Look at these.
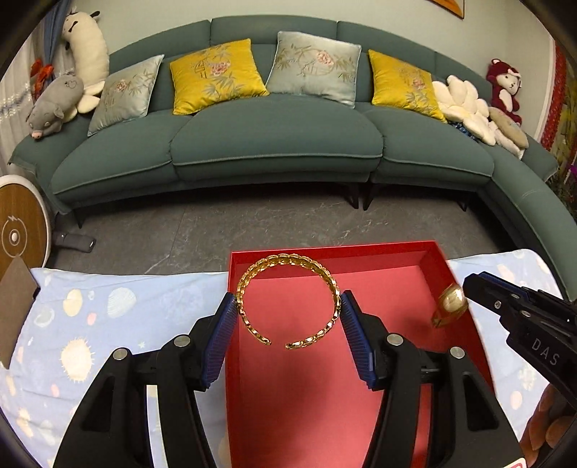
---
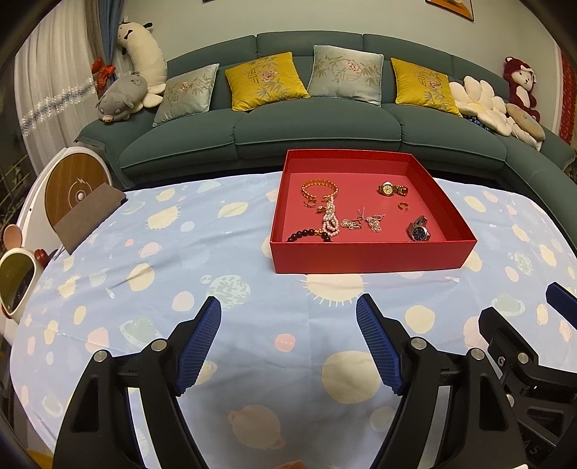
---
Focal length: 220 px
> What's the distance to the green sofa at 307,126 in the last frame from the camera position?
31.3 in.
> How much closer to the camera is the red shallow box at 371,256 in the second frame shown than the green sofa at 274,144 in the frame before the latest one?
15.8 in.
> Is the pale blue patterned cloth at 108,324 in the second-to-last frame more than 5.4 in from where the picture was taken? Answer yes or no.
Yes.
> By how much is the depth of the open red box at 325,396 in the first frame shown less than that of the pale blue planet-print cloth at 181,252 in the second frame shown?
4.7 in.
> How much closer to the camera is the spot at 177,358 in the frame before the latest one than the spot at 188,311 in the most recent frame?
6.2 in.
